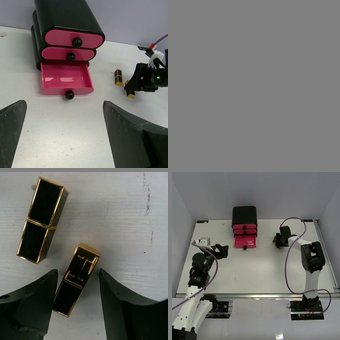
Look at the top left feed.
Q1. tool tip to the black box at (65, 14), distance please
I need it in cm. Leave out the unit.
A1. 33.6

